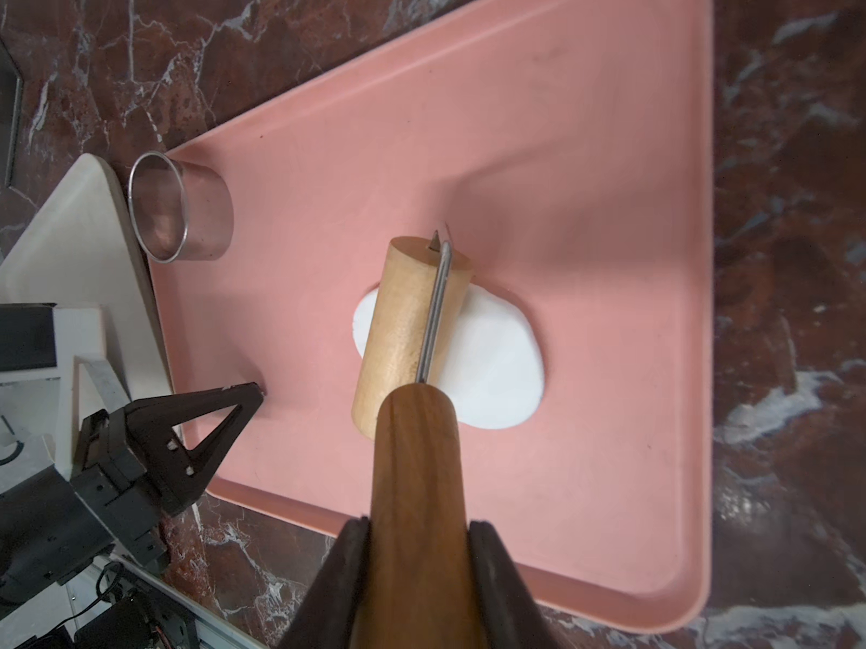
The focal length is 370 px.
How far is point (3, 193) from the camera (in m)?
0.485
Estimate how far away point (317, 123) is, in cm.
22.1
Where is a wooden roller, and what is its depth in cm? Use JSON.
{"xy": [390, 357], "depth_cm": 16.8}
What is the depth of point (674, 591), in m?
0.165
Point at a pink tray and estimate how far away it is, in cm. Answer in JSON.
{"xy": [523, 123], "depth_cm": 16.6}
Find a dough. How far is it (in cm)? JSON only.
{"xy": [491, 379], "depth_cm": 18.7}
